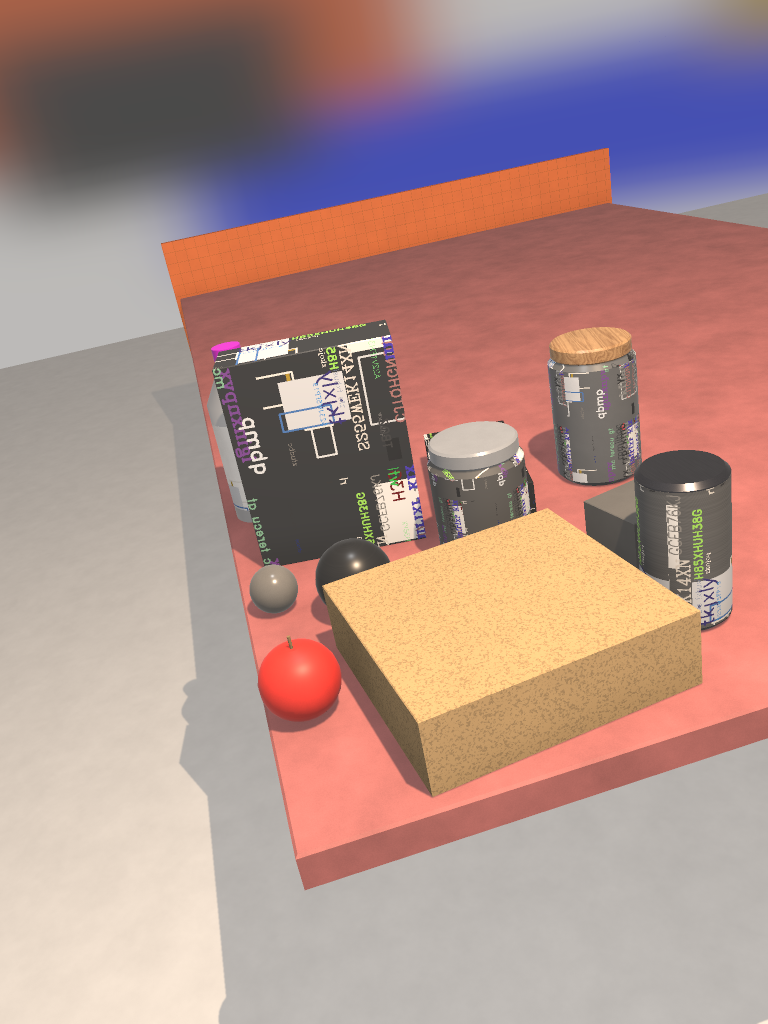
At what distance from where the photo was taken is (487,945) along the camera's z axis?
118.2 centimetres

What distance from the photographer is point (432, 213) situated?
2355 millimetres

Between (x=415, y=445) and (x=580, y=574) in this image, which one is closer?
(x=580, y=574)

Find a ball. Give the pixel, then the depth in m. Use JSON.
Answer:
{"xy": [273, 589], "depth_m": 0.766}

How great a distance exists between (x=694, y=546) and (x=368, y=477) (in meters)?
0.319

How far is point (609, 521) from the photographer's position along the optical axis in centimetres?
72.0

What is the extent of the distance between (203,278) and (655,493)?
1875mm

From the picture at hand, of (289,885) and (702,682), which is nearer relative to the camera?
(702,682)

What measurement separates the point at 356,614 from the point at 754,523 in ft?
1.237

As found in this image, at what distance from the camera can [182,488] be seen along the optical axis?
284.8 cm

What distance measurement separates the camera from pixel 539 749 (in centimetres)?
57.5

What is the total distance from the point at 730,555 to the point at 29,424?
3.665 meters

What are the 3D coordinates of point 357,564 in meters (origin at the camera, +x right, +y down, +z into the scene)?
(-0.022, 0.043, 0.725)

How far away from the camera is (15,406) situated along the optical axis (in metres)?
4.143

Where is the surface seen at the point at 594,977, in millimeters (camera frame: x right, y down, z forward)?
(263, 582, 1115)

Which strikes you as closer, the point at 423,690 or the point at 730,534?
the point at 423,690

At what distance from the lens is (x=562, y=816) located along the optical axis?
1.358m

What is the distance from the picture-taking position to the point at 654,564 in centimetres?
64.8

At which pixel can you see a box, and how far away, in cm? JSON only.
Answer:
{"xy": [509, 644], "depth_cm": 58.5}
